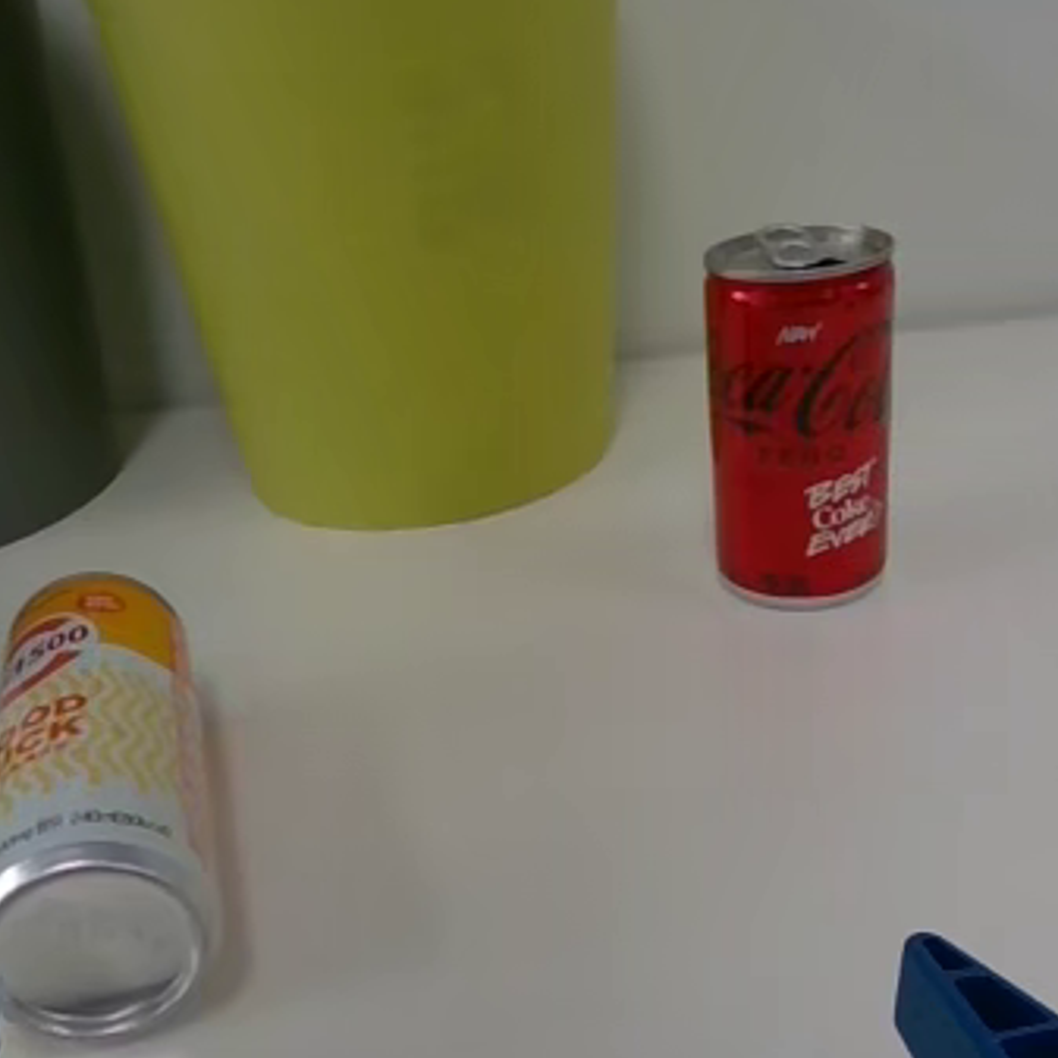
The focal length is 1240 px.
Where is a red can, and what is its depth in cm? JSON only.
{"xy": [798, 350], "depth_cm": 33.5}
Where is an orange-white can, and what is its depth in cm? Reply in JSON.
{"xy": [98, 864], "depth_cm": 23.9}
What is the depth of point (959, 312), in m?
0.587
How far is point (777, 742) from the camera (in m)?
0.323
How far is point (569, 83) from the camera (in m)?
0.411
